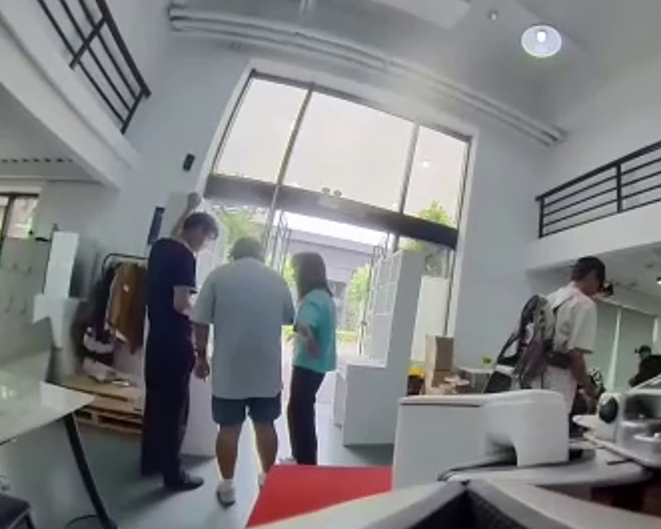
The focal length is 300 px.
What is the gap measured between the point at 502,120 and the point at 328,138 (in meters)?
2.41

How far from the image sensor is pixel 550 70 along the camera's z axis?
338.5 cm

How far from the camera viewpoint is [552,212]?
3.49 meters

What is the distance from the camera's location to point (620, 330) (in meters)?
3.56

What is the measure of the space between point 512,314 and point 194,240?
356.9 cm

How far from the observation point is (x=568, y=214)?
3182 mm

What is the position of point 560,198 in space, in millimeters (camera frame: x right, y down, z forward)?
(2942, -1064, 3309)

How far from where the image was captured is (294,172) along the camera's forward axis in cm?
389.0

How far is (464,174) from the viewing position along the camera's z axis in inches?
155.10

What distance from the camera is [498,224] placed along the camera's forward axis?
364.7cm

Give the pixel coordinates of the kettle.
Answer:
(480, 428)

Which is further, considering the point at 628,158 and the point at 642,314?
the point at 642,314

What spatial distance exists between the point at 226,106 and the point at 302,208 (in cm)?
146.0

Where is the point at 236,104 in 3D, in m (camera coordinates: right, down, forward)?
(-1.220, -1.938, 3.833)

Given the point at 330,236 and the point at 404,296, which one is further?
the point at 330,236

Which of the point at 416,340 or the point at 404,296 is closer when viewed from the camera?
the point at 404,296

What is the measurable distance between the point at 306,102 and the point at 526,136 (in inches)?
123.50

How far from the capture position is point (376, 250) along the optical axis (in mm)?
3930
